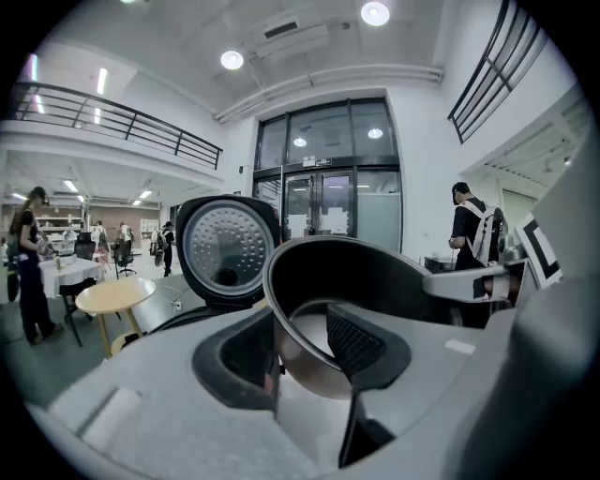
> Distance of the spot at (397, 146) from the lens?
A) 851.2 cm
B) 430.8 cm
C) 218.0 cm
C)
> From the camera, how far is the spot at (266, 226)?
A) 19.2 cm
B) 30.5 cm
B)
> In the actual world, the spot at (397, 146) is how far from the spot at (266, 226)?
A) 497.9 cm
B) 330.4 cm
B)
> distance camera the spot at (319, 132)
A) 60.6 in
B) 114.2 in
B)
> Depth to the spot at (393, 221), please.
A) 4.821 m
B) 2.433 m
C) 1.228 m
B)
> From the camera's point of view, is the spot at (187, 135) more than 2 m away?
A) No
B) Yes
B)
